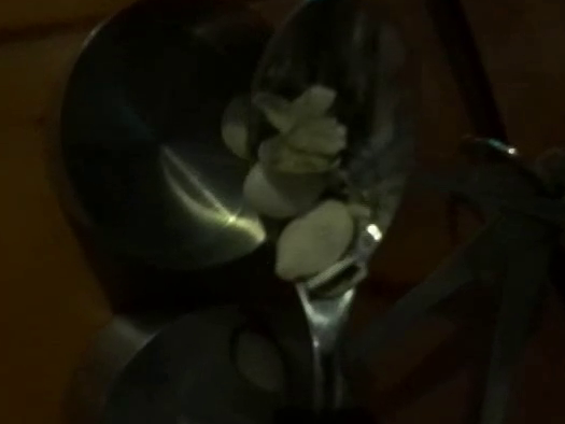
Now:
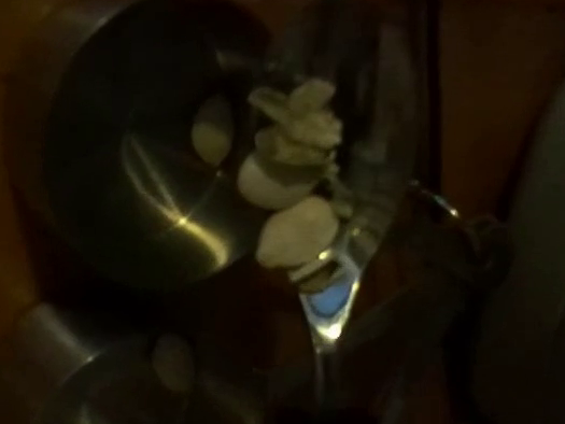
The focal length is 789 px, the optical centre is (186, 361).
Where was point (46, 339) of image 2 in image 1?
[119, 343]
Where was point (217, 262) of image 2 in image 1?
[259, 236]
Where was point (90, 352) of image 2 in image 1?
[153, 341]
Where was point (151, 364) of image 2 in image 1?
[233, 360]
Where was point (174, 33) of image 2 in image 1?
[169, 37]
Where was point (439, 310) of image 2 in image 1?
[526, 255]
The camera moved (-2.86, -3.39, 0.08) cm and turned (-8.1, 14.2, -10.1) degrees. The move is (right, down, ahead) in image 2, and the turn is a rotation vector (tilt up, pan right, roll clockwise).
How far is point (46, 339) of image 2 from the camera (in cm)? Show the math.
In image 1: (119, 343)
Lens distortion: small
With the camera's turn undone = (119, 343) rotated by (8.1, -14.2, 10.1) degrees = (-73, 196)
Parallax in y = 196 - 339 = -143 px
Pixels from centre = 196 - 361 = -165 px
Depth = (focal length * move down - pixels from centre * move ahead) / parallax = (789 * (-3.39) - (-165) * 0.08) / (-143) = (-2674.71 - (-13.2)) / (-143) = -2661.51 / (-143) = 18.6 cm
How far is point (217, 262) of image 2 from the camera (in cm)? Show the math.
In image 1: (259, 236)
Lens distortion: small
With the camera's turn undone = (259, 236) rotated by (8.1, -14.2, 10.1) degrees = (94, 115)
Parallax in y = 115 - 262 = -147 px
Pixels from centre = 115 - 361 = -246 px
Depth = (focal length * move down - pixels from centre * move ahead) / parallax = (789 * (-3.39) - (-246) * 0.08) / (-147) = (-2674.71 - (-19.68)) / (-147) = -2655.03 / (-147) = 18.1 cm
